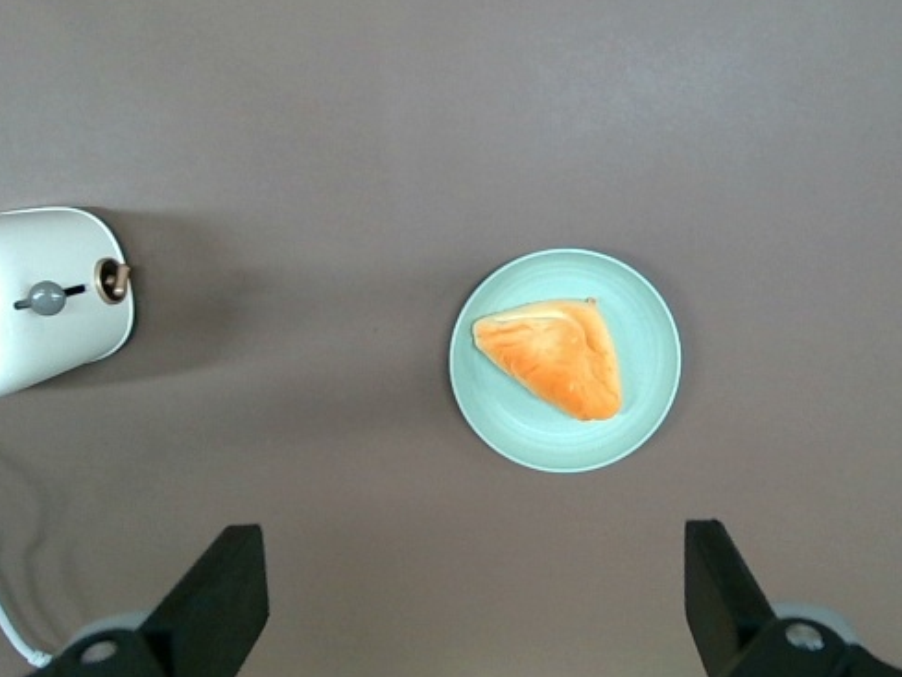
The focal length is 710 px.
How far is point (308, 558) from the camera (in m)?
0.661
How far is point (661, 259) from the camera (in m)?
0.620
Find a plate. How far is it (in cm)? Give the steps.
Pixel: (537, 436)
Edge pixels: (451, 360), (679, 360)
Span in pixels = 679 - 451 = 228 px
Physical span ≈ 19.8 cm
Depth = focal length · physical span / span in pixels = 710 · 19.8 / 228 = 61.7 cm
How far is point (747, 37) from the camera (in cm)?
59.4
